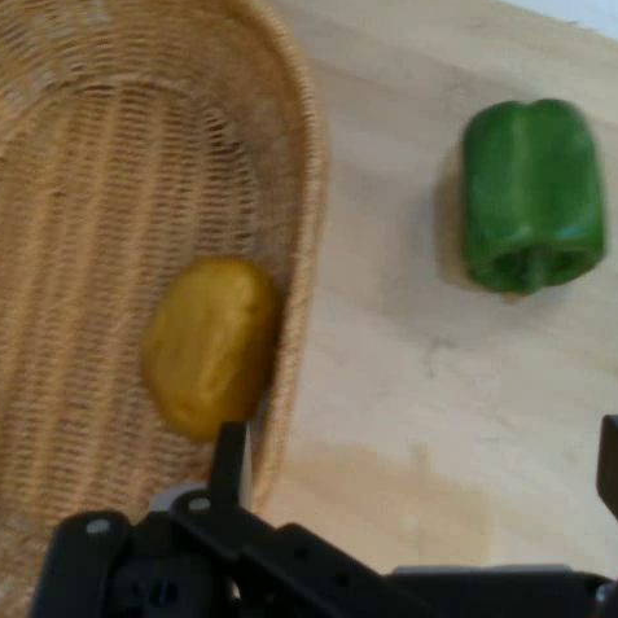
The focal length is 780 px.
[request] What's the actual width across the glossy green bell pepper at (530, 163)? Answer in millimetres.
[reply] about 57 mm
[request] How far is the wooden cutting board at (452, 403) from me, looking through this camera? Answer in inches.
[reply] about 15.5 in
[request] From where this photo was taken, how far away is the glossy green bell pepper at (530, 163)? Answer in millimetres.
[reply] about 349 mm
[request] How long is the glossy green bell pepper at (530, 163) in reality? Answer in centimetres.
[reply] about 8.5 cm
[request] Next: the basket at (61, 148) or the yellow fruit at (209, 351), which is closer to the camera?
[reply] the yellow fruit
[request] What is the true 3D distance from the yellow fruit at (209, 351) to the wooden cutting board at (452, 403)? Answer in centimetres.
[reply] about 12.8 cm
